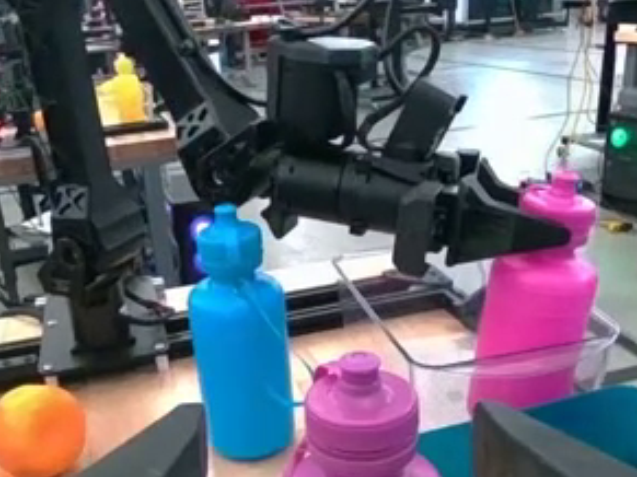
- Suppose something hits the blue bottle at pixel <237, 296> on the side next to the pink bottle at pixel <539, 300>. Does the blue bottle at pixel <237, 296> move right or left in the image?
- Left.
- Which vertical line of a 3x3 composition grid lies farther from the pink bottle at pixel <539, 300>: left or right?
- Left.
